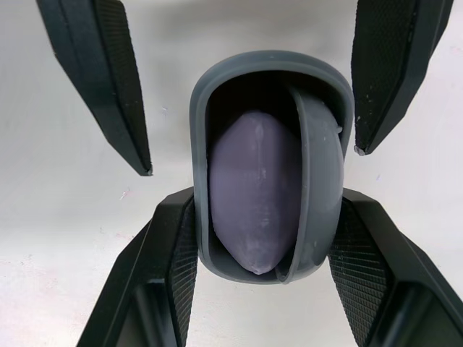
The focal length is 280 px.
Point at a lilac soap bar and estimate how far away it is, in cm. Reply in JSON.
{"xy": [256, 158], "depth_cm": 6.5}
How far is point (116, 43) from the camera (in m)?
0.07
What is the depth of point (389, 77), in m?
0.07
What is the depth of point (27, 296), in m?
0.15
